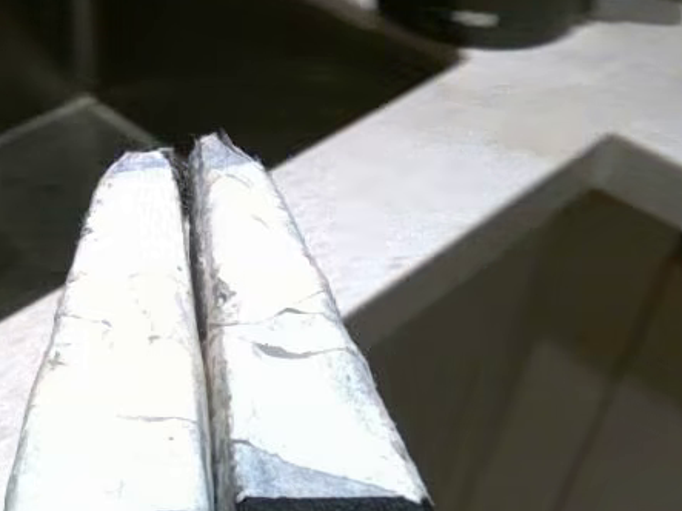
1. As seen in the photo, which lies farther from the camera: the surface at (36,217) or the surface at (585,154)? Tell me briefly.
The surface at (36,217) is more distant.
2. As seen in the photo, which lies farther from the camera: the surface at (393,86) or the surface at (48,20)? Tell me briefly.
The surface at (48,20) is more distant.
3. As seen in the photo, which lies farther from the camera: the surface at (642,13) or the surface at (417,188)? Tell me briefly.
The surface at (642,13) is more distant.
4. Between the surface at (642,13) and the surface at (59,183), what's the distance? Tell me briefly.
It comes to 43.6 cm.
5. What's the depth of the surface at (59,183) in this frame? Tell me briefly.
Somewhere near 78.7 cm.
